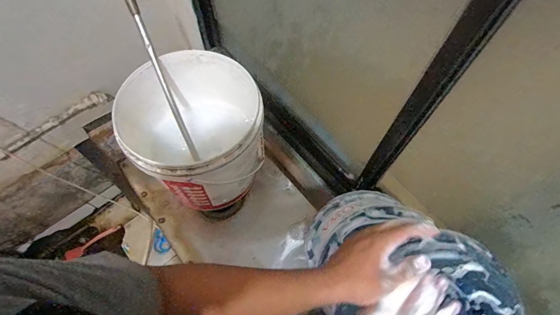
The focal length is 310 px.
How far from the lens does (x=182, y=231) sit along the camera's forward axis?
821 millimetres

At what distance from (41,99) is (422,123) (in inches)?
43.40

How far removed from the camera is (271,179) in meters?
0.885

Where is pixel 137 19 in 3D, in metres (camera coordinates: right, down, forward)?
(-0.297, -0.288, 0.642)

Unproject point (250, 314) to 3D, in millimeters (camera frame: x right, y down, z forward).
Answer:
(-38, 200, 391)

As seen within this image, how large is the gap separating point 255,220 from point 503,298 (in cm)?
57.6

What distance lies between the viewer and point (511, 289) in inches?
15.63

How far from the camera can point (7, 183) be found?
107.6 centimetres

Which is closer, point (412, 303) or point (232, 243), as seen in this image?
point (412, 303)

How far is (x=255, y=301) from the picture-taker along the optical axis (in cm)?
39.2

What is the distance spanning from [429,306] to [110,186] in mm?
1428

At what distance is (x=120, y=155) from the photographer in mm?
1339

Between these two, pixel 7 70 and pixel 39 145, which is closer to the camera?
pixel 7 70

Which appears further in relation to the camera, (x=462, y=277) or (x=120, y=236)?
(x=120, y=236)

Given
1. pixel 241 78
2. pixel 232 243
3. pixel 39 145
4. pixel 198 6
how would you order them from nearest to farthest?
1. pixel 241 78
2. pixel 232 243
3. pixel 198 6
4. pixel 39 145

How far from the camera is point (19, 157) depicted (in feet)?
3.393

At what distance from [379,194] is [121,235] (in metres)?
1.299

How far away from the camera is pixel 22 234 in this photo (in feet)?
4.139

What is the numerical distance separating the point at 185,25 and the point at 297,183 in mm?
784

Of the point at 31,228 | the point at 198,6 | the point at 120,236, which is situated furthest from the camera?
the point at 120,236

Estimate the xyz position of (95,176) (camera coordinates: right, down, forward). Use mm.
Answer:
(-793, 80, 1318)

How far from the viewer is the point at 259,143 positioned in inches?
31.25

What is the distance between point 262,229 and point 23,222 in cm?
105.9
